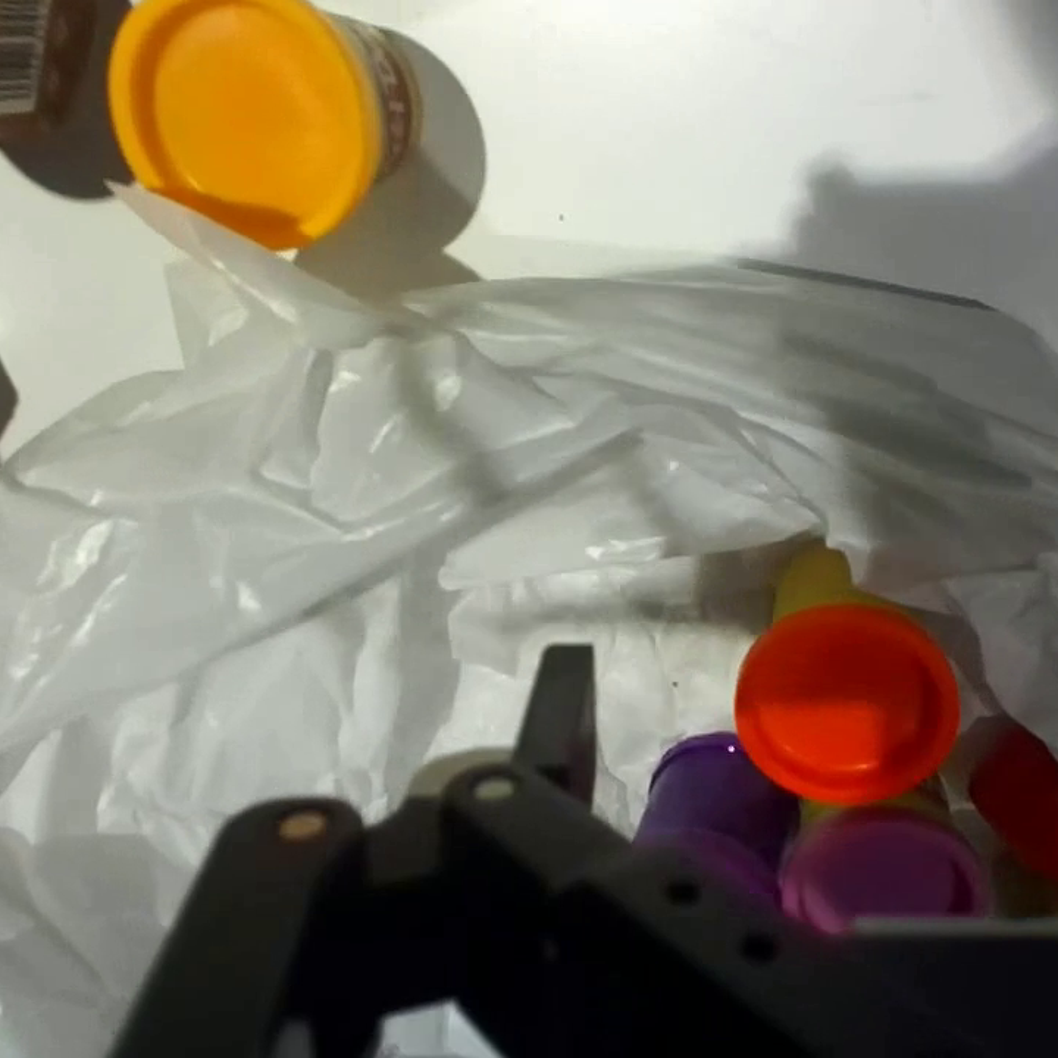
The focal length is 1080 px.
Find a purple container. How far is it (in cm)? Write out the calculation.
Pixel: (885, 864)
Edges: (782, 878), (975, 855)
Apparent size = sqrt((975 - 782)^2 + (878 - 855)^2) = 194 px
Physical size ≈ 4.8 cm
Distance = focal length * physical size / apparent size = 1080 * 4.8 / 194 = 26.7 cm
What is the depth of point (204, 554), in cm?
20.7
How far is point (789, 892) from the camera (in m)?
0.273
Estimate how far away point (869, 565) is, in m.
0.227
